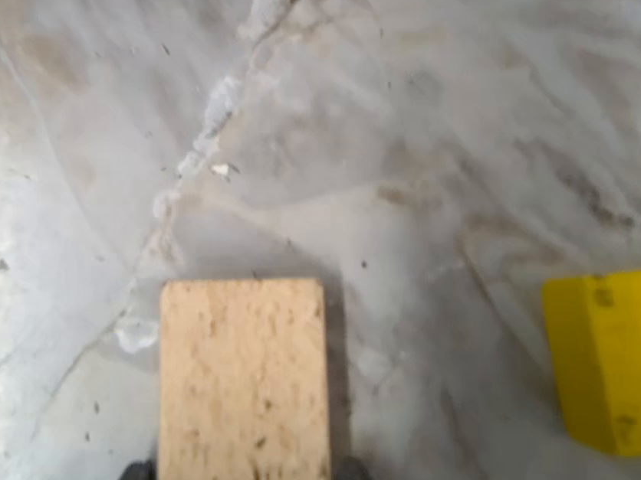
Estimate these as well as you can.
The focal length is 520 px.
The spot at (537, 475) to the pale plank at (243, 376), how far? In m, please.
About 0.064 m.
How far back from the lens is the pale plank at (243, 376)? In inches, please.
It's roughly 3.5 in from the lens.
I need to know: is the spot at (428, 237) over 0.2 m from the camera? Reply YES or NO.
NO
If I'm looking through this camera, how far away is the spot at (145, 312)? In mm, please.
Estimated at 101 mm.
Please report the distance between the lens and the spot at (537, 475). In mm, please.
It's 113 mm away.
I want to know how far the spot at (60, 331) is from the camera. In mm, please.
About 98 mm.
